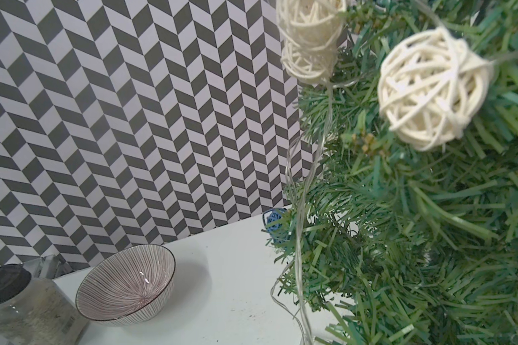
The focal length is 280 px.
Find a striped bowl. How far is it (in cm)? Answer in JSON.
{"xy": [124, 290], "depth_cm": 39.6}
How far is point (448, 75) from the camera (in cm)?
7.6
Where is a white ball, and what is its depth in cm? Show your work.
Pixel: (436, 77)
Endpoints: (385, 58), (472, 116)
Size in the image = sqrt((472 - 385)^2 + (116 - 58)^2) = 105 px
Actual size ≈ 2.9 cm
Distance from the camera = focal length * actual size / size in the image = 280 * 2.9 / 105 = 7.7 cm
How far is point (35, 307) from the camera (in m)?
0.308
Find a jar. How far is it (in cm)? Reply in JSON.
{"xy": [31, 314], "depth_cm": 30.7}
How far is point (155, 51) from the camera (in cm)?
39.0
